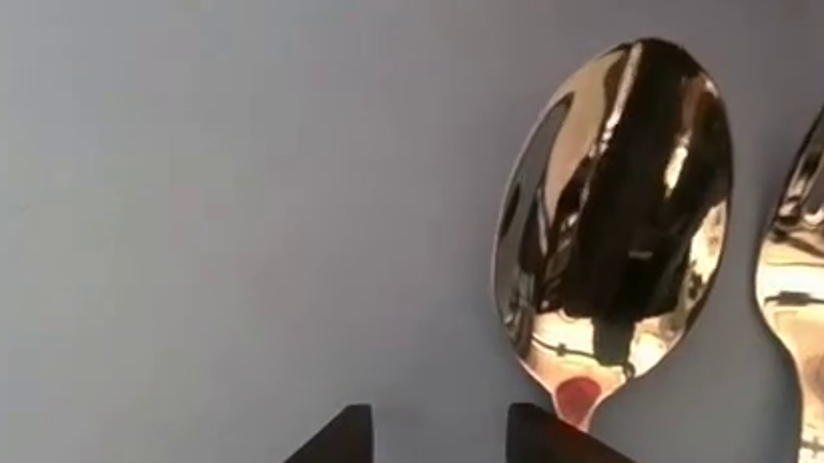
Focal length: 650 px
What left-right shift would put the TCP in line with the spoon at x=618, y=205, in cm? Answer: right: 2.5 centimeters
